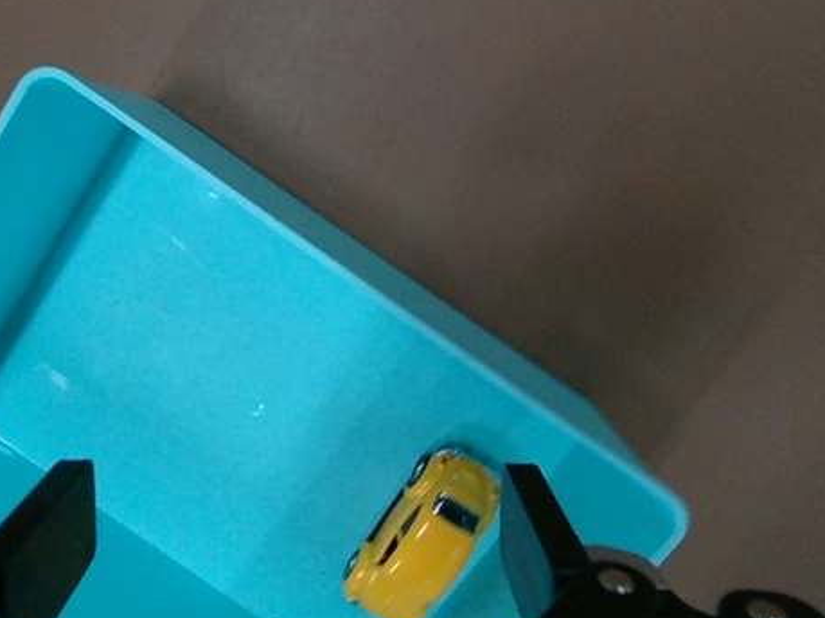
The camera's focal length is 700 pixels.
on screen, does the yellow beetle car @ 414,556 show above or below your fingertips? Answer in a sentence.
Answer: The yellow beetle car @ 414,556 appears below the fingertips in the image.
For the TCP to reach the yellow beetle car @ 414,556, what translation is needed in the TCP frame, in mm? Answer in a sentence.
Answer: Reaching the yellow beetle car @ 414,556 means the fingers travel 42 mm right, 112 mm down and 151 mm forward.
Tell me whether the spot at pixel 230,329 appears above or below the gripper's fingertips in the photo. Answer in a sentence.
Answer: In the photo, the spot at pixel 230,329 is above the gripper's fingertips.
